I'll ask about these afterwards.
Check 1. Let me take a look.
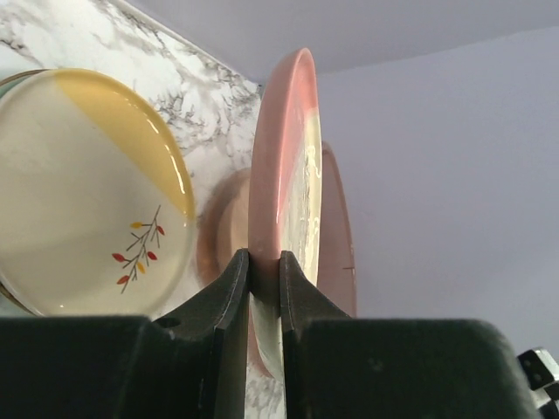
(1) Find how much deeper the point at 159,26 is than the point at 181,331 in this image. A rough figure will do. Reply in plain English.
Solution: The point at 159,26 sits 352 mm further back.
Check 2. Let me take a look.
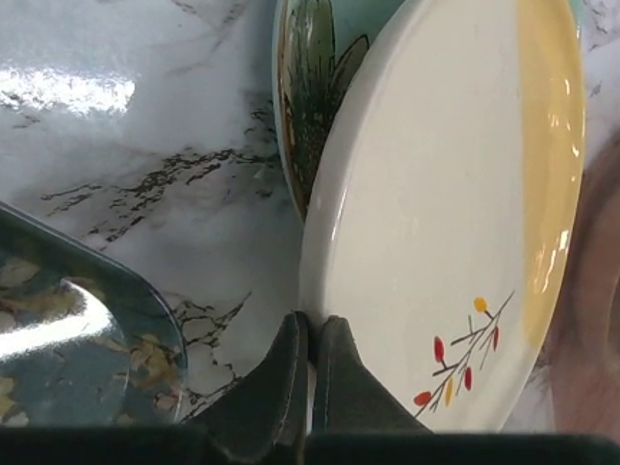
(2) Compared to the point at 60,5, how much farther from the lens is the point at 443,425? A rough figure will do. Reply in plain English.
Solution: I'd say 89 mm.
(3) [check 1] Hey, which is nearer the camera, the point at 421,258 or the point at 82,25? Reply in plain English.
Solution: It's the point at 82,25.
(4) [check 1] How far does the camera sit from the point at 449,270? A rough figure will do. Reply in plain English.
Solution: 724 mm from the camera.
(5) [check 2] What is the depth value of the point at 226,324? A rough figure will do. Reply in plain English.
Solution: Roughly 202 mm from the viewpoint.
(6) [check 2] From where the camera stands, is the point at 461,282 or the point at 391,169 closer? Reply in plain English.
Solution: It looks like the point at 391,169 is nearer.
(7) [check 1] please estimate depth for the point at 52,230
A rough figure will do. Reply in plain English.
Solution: Looks like 229 mm.
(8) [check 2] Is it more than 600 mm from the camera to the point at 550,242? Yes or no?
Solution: no
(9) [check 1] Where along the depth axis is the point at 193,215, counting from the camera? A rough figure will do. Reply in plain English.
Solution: Approximately 380 mm.
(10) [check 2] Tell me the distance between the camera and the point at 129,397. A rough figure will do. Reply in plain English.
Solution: Approximately 175 mm.
